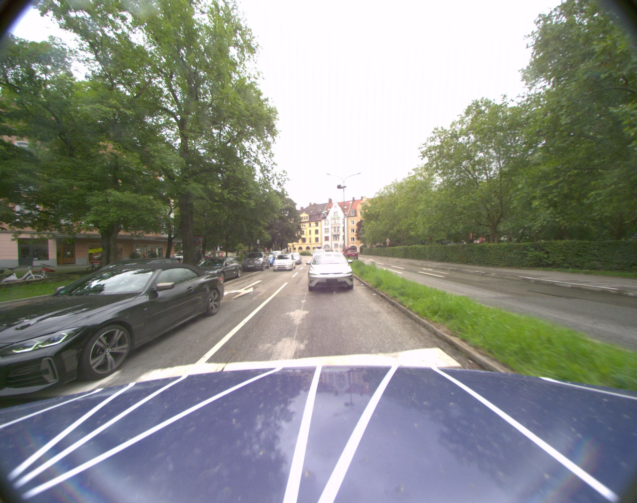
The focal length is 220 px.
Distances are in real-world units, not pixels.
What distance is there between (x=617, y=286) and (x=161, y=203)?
2217cm

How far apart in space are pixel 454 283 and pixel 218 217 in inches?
1047

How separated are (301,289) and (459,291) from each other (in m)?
6.57

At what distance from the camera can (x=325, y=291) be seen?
9019 millimetres

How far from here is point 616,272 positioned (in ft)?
37.2

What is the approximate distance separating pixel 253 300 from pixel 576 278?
52.3 ft

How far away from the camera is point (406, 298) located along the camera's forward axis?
6.21 metres

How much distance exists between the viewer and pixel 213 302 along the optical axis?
19.2ft

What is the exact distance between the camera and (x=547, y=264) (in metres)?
14.1

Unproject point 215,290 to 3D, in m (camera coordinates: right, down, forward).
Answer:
(-2.73, 0.96, 5.86)

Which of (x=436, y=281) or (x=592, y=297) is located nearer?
(x=592, y=297)

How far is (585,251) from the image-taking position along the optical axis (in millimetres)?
12181

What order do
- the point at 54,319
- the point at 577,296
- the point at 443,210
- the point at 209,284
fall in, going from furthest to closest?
1. the point at 443,210
2. the point at 577,296
3. the point at 209,284
4. the point at 54,319

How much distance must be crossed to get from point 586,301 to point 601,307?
80cm

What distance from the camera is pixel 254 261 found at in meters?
19.3

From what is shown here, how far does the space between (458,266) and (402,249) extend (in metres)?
15.4

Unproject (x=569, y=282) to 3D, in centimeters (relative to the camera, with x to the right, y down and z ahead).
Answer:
(1141, 132, 1023)

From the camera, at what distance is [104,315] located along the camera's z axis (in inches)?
122

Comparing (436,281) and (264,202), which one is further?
(264,202)

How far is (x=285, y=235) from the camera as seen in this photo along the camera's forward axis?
2216 inches

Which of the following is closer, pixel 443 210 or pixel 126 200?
pixel 126 200

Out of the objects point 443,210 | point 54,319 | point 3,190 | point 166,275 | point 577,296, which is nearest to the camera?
point 54,319

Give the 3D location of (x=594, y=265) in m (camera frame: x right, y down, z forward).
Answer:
(14.71, 0.60, 11.97)
